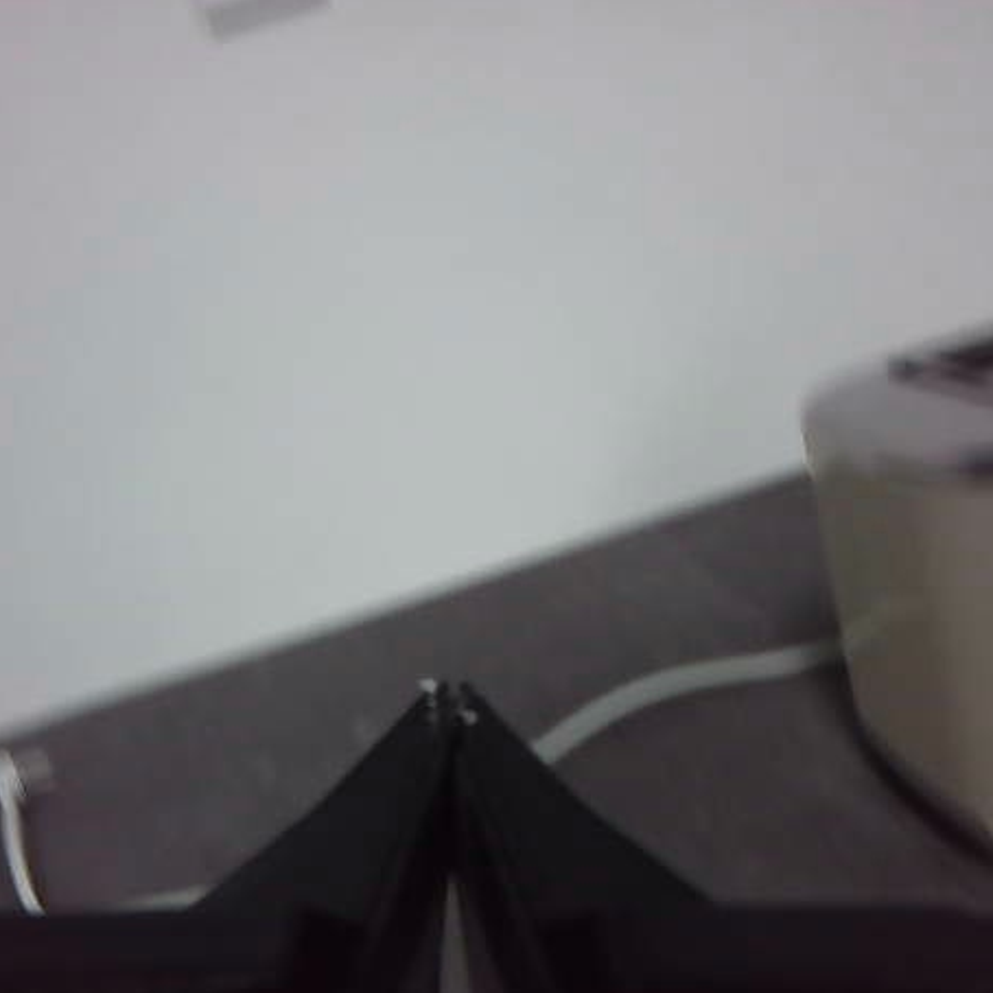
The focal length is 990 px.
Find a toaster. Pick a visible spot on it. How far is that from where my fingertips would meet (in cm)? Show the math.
Where the fingertips would meet: at (457, 756), depth ≈ 12.3 cm
Toaster: at (970, 466), depth ≈ 31.7 cm
Forward = object depth - fingertip depth = 31.7 - 12.3 = 19.4 cm
Right of the fingertips ≈ 16.4 cm
Down from the fingertips ≈ -4.6 cm
Distance = √(forward² + right² + down²) = √(19.4² + 16.4² + (-4.6)²) = 25.8 cm
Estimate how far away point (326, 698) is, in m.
0.691
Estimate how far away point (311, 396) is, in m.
0.761
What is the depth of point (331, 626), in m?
0.809
